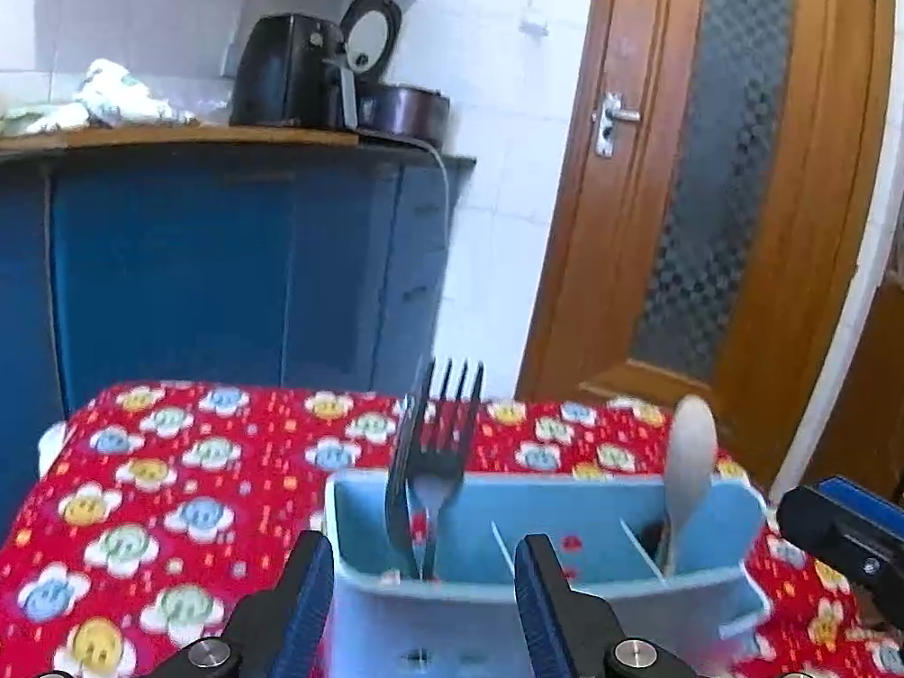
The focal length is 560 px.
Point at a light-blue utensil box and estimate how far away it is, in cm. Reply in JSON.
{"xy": [429, 670], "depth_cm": 16.5}
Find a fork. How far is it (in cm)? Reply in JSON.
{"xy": [438, 455], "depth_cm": 19.9}
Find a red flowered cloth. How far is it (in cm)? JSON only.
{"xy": [173, 503], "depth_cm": 31.4}
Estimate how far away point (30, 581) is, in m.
0.228
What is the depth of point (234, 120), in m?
1.096
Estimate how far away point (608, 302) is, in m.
1.481
